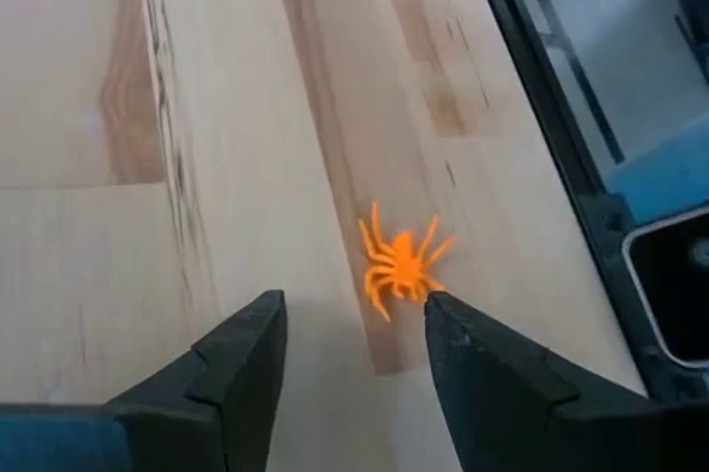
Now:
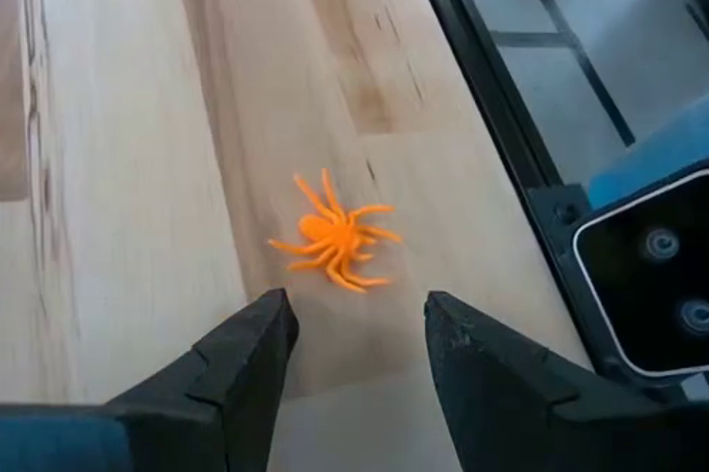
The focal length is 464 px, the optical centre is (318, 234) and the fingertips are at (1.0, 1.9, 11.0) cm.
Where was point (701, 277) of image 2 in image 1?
out of view
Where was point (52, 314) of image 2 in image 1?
[193, 290]
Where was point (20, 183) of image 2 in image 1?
[157, 165]
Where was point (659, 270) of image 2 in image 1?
[704, 276]
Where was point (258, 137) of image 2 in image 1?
[356, 136]
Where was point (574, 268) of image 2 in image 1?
[621, 271]
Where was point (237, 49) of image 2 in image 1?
[333, 53]
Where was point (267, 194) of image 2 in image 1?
[366, 190]
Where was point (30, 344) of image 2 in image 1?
[176, 317]
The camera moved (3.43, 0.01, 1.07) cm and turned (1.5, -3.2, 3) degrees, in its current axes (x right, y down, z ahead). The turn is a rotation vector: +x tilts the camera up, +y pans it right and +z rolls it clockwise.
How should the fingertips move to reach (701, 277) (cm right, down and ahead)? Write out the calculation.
In image 1: out of view, so can't triangulate
Depth ≈ 10.8 cm
Right of the camera ≈ 9.1 cm
Down from the camera ≈ 1.0 cm
From the fingertips = (right, down, depth) − fingertips = (9.1, 1.0, 10.8) − (1.0, 1.9, 11.0) = (8.1, -0.9, -0.2) cm
Would closing now pinch that exact spot? no
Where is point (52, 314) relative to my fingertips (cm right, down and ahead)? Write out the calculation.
In image 1: (193, 290)
Lens distortion: small
Corrected for the turn = (193, 290) rotated by (-1.5, 3.2, -3) degrees = (223, 307)
Disparity in x = 223 − 52 = 171 px
Pixels from centre = 223 − 318 = -95 px
Depth = (focal length × move right − pixels from centre × move ahead) / disparity = (464 × 3.43 − (-95) × 1.07) / 171 = (1591.52 − (-101.65)) / 171 = 1693.17 / 171 = 9.9 cm
Right of the camera = (x − centre x) × depth / focal length = (52 − 318) × 9.9 / 464 = -5.7 cm
Down from the camera = (y − centre y) × depth / focal length = (314 − 234) × 9.9 / 464 = 1.7 cm
From the fingertips = (right, down, depth) − fingertips = (-5.7, 1.7, 9.9) − (1.0, 1.9, 11.0) = (-6.7, -0.2, -1.1) cm
Would closing now pinch that exact spot? no
